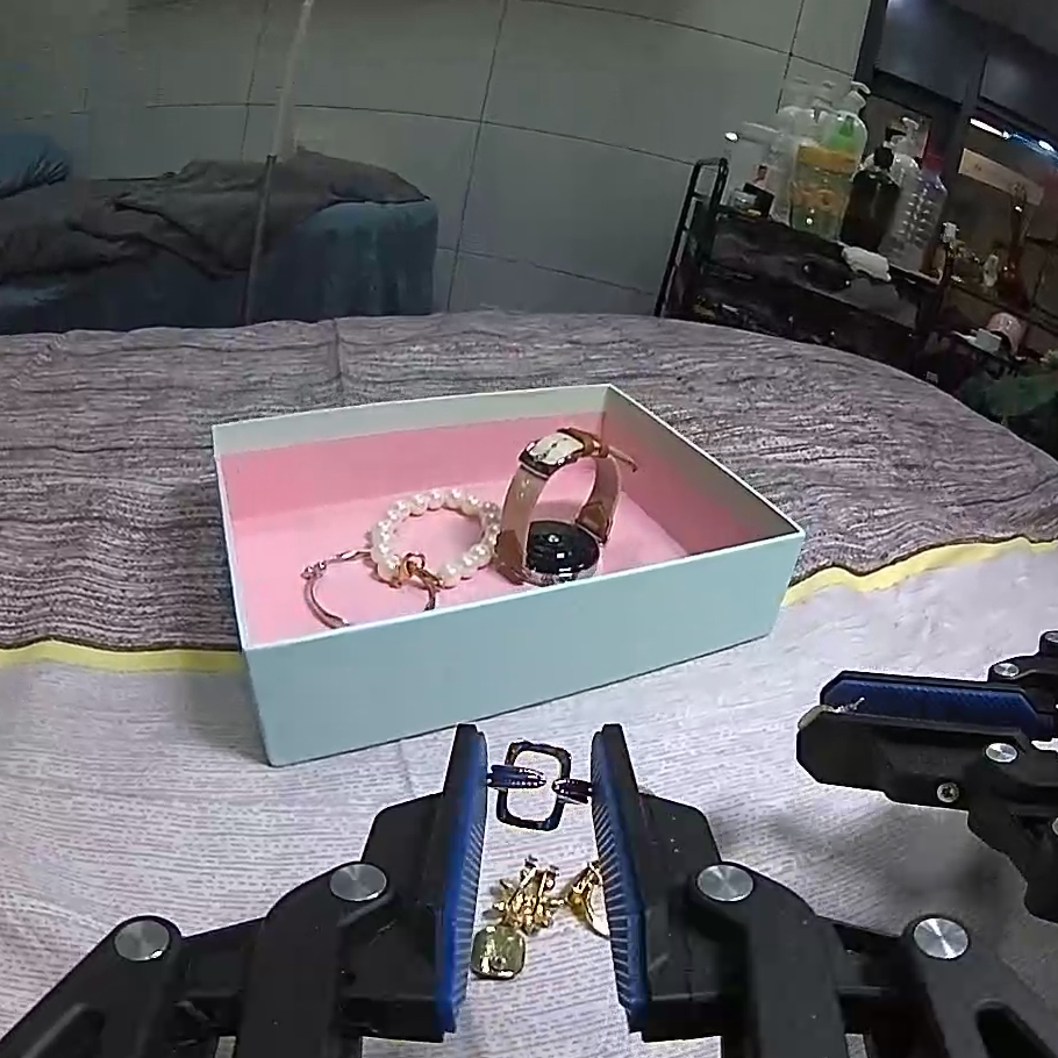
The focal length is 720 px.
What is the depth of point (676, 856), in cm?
8.7
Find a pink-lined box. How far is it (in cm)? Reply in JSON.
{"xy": [694, 573], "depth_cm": 23.4}
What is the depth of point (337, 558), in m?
0.290
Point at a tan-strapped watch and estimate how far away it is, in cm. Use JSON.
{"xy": [538, 552], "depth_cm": 29.8}
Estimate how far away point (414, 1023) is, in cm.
6.6
